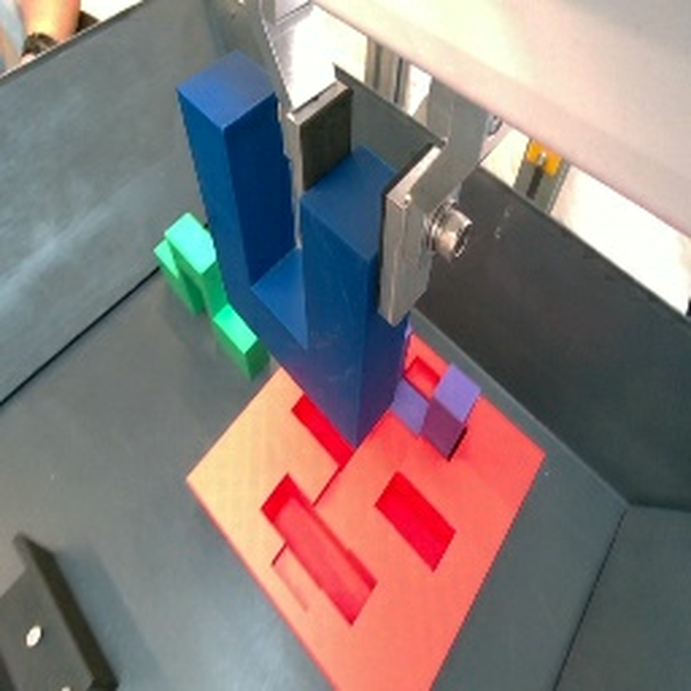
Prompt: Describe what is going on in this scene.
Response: A metal gripper holds a blue U-shaped block above a red board with cut-out slots, inside a dark grey bin. A purple block sits on the board and a green block lies on the bin floor behind it. Part of a person's arm shows in the top left corner.

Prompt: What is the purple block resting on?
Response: The purple block is resting on the red board.

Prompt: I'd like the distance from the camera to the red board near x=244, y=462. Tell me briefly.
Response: Around 376 millimetres.

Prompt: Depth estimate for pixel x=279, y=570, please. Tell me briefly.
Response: Close to 348 millimetres.

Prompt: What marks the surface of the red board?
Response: It has several recessed rectangular slots cut into it.

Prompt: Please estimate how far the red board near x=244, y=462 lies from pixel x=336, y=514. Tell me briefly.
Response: roughly 88 millimetres

